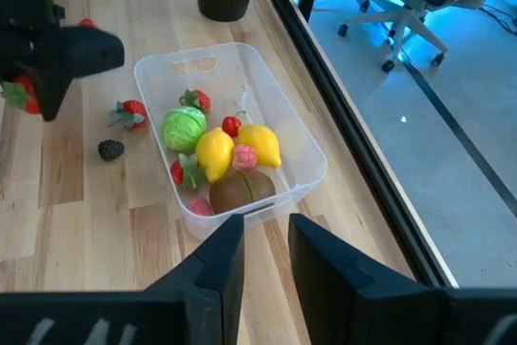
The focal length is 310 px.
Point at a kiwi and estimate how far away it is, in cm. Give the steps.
Position in the image: (242, 187)
Endpoints: (209, 199), (269, 177)
Size in the image = √((269 - 209)² + (199 - 177)²) = 64 px
Real size ≈ 6.3 cm
Distance = focal length × real size / size in the image = 310 × 6.3 / 64 = 30.5 cm
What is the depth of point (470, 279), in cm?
122.7
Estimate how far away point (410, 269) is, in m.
0.324
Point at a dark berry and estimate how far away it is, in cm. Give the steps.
Position in the image: (111, 148)
Endpoints: (99, 153), (122, 145)
Size in the image = √((122 - 99)² + (153 - 145)²) = 24 px
Real size ≈ 2.6 cm
Distance = focal length × real size / size in the image = 310 × 2.6 / 24 = 33.6 cm
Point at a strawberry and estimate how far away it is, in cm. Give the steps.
Position in the image: (195, 99)
Endpoints: (184, 95), (210, 104)
Size in the image = √((210 - 184)² + (104 - 95)²) = 28 px
Real size ≈ 3.3 cm
Distance = focal length × real size / size in the image = 310 × 3.3 / 28 = 36.5 cm
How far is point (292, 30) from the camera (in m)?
0.498
